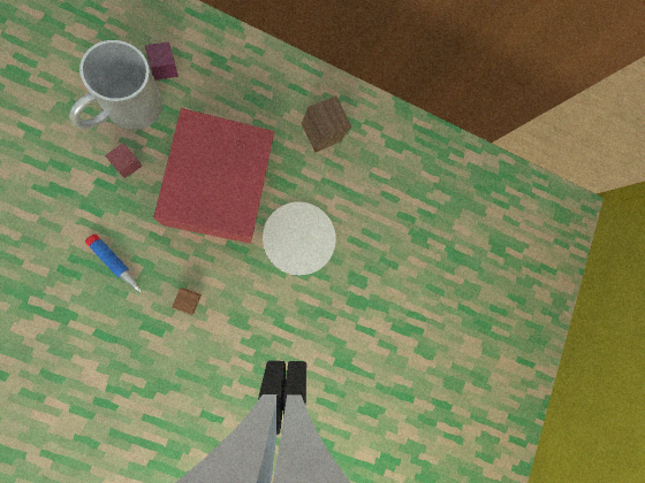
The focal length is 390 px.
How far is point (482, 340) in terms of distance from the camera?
1.813ft

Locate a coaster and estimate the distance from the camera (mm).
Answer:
(298,238), 510 mm

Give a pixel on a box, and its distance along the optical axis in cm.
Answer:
[214, 176], 44.3 cm

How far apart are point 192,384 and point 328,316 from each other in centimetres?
18.5

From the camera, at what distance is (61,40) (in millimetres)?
479

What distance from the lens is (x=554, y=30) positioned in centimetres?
70.8

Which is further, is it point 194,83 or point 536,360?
point 536,360

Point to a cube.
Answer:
(123, 160)

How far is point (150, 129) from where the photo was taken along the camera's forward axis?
1.607ft

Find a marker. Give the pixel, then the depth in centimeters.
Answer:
(111, 260), 44.8 centimeters

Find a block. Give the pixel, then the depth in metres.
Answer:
(187,300), 0.453 metres

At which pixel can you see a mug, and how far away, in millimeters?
(118, 79), 481 millimeters

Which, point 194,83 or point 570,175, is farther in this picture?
point 570,175

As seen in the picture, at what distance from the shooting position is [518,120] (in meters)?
0.968

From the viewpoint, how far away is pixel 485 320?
0.557 m

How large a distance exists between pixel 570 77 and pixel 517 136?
2.383 ft

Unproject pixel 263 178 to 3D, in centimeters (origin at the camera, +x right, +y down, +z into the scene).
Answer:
(-7.0, -7.3, 45.4)

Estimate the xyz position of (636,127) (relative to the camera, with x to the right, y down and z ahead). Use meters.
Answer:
(1.233, -0.452, 1.599)

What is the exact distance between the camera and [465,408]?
1.759 feet

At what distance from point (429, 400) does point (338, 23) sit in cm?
78.8

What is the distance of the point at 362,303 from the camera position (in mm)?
523

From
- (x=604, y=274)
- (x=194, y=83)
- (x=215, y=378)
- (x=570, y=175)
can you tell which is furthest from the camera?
(x=570, y=175)

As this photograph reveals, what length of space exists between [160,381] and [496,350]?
1.456 ft
